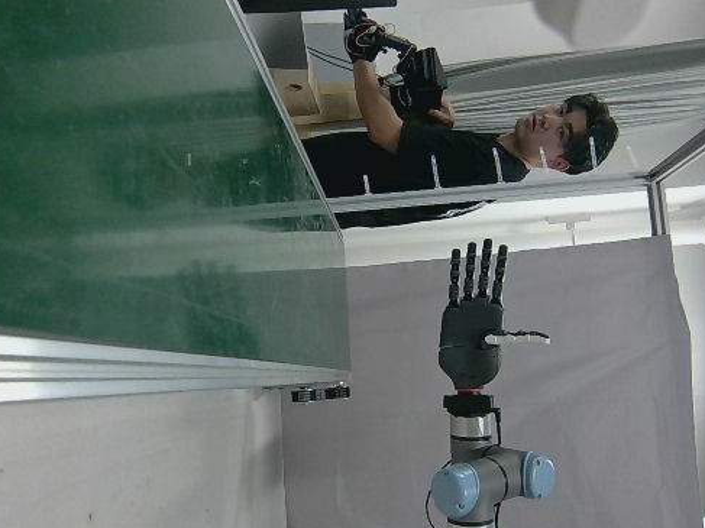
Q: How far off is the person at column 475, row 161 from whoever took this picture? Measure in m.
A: Around 1.742 m.
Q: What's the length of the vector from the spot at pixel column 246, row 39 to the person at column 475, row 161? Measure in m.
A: Around 1.290 m.
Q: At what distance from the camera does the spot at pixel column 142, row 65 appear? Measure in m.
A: Around 0.291 m.
